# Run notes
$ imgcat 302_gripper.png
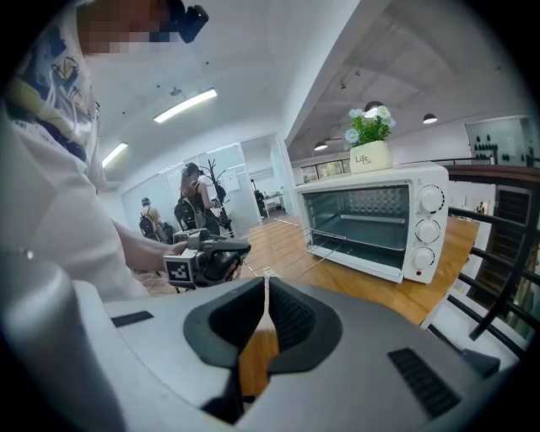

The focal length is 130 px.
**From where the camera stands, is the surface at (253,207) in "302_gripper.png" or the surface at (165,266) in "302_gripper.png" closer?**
The surface at (165,266) in "302_gripper.png"

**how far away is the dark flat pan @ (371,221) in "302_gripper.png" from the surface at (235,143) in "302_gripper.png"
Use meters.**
3.17 m

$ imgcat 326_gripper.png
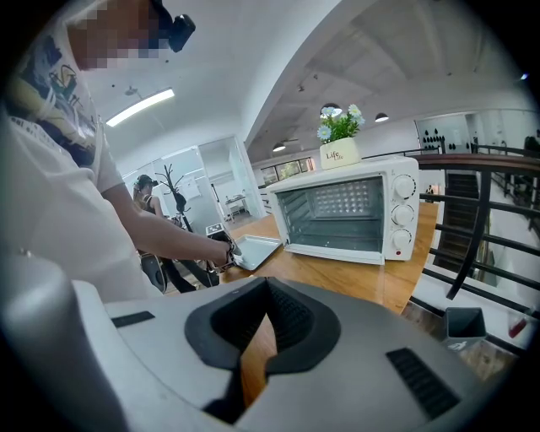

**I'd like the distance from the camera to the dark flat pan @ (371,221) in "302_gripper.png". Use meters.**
0.43 m

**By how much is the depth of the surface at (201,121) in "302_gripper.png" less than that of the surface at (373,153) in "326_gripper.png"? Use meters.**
1.24 m

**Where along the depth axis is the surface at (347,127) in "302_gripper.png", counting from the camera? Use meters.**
3.84 m

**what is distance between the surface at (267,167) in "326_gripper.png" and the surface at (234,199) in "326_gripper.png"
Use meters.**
2.21 m

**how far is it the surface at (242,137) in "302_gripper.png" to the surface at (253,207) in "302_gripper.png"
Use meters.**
1.77 m

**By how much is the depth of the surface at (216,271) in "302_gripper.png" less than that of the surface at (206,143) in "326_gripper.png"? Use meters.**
2.27 m

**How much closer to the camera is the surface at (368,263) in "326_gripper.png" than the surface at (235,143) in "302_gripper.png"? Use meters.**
2.49 m

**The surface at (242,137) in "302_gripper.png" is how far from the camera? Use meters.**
2.75 m

